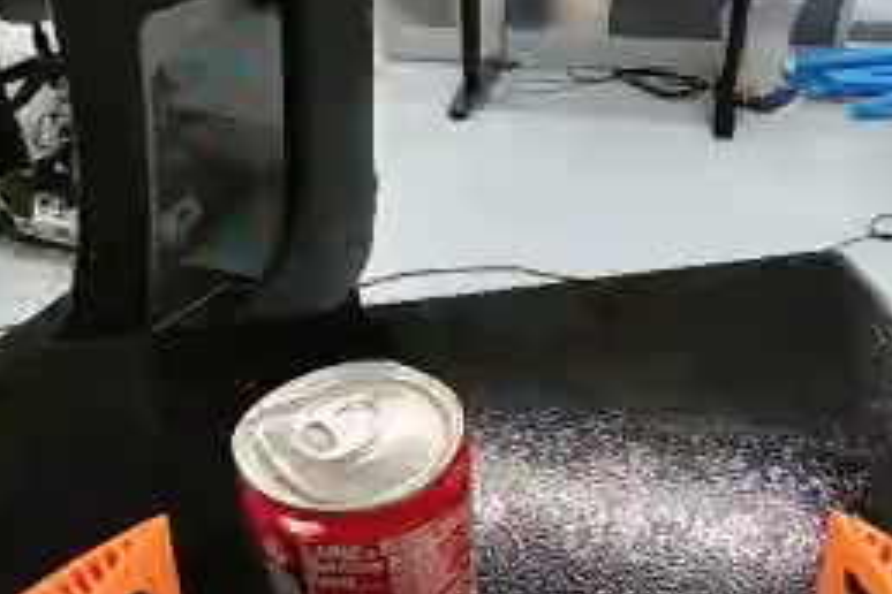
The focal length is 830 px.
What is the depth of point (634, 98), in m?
3.064
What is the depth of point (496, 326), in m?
0.421
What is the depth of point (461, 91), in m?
2.947
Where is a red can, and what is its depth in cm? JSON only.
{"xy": [357, 571], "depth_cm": 19.4}
